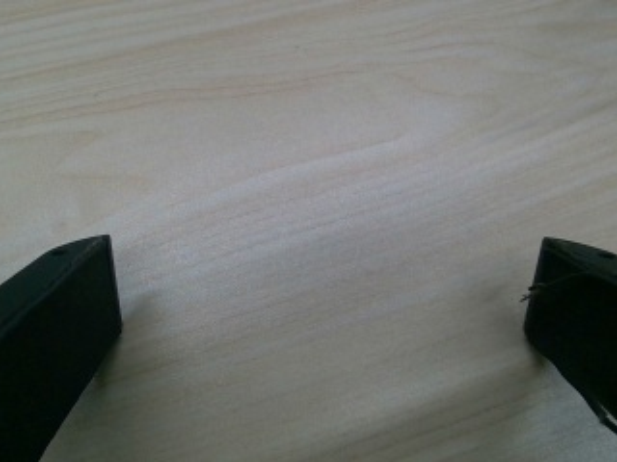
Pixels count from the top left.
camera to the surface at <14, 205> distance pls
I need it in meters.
Estimated at 0.112m.
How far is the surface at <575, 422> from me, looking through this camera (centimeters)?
Around 9.7cm.
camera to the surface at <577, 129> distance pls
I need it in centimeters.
It's about 13.1cm away.
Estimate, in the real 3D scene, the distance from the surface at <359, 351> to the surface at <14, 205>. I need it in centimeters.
I'd say 10.2cm.
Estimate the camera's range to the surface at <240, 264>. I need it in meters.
Somewhere near 0.108m.
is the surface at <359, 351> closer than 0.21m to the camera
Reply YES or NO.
YES
